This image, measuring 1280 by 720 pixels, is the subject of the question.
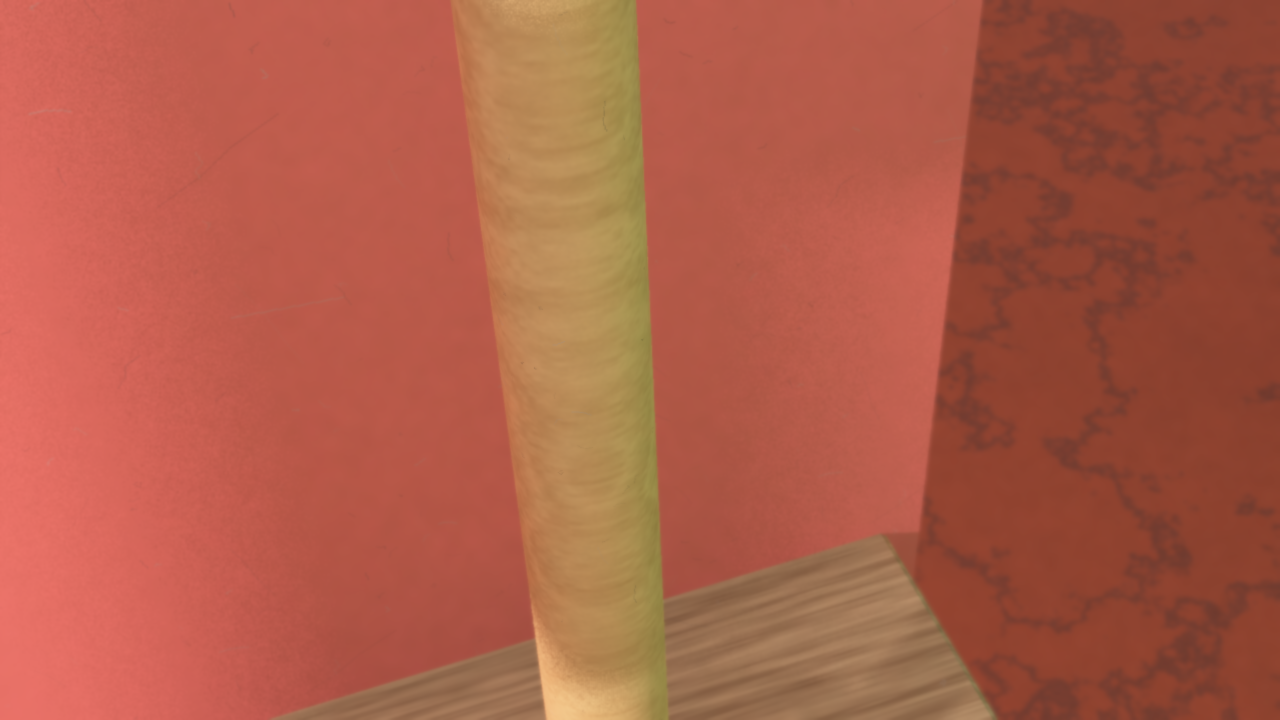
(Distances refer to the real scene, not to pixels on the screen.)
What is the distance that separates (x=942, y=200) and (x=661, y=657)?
0.16m

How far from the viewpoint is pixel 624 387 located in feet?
0.69

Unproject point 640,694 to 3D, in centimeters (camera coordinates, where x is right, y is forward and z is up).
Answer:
(0.0, 25.6, -5.2)

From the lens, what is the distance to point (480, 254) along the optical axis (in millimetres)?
341

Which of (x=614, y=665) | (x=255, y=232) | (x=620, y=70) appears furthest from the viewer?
(x=255, y=232)

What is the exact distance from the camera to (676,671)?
0.42 metres

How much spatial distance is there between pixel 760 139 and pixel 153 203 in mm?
123

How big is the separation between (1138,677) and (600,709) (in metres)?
1.27

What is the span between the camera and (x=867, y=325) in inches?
15.57

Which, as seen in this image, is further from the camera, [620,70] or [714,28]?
[714,28]

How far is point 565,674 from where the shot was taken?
25.1 cm

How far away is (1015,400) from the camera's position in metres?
1.68

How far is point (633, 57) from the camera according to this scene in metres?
0.18

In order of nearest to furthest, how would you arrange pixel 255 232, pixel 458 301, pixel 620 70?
pixel 620 70 < pixel 255 232 < pixel 458 301

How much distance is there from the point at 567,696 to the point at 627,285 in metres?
0.08

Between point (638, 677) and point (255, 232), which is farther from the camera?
point (255, 232)

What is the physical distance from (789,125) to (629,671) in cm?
14.0

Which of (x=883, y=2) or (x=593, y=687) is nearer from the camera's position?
(x=593, y=687)

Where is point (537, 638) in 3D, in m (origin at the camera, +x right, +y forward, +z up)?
(-0.016, 0.253, -0.042)

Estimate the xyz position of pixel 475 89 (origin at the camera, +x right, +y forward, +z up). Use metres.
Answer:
(-0.018, 0.181, 0.029)

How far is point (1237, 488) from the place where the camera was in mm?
1579

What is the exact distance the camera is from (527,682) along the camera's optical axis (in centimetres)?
42.1
